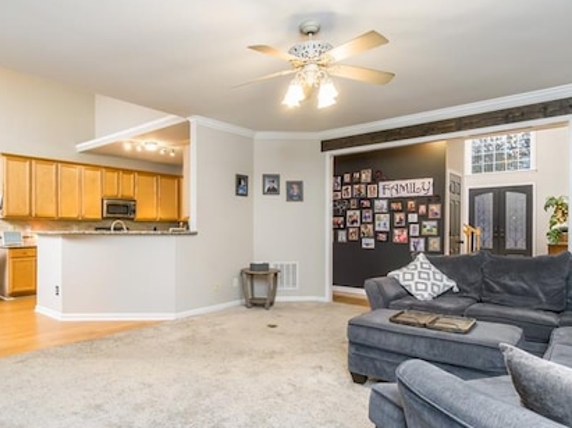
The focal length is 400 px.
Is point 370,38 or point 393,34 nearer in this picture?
point 370,38

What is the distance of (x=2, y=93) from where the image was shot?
20.0 ft

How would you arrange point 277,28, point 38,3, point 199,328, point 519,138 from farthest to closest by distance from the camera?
point 519,138 > point 199,328 > point 277,28 > point 38,3

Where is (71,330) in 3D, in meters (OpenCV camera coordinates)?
(-2.34, 1.27, 4.01)

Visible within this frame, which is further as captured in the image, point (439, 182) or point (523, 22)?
point (439, 182)

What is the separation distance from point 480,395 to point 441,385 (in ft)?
0.36

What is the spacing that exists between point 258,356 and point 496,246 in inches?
319

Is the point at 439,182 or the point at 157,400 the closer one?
the point at 157,400

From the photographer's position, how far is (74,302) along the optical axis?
4.49 meters

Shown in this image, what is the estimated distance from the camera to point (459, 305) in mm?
3677

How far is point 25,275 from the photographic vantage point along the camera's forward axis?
5.81m

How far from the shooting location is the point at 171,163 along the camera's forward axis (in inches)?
336

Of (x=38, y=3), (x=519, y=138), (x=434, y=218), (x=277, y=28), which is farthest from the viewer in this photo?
(x=519, y=138)

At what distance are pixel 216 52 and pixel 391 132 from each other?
3044 mm

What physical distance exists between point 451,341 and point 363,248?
4.37 metres

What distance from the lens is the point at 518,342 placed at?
2.76 m

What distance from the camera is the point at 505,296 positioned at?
12.6 ft

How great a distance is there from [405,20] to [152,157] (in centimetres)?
614

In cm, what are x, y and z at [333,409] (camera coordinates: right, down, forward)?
(28, 121, 248)

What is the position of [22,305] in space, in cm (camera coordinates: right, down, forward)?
(-379, 131, 522)

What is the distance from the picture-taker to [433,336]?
2697mm

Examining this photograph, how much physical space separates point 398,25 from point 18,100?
247 inches

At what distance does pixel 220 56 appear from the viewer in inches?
129
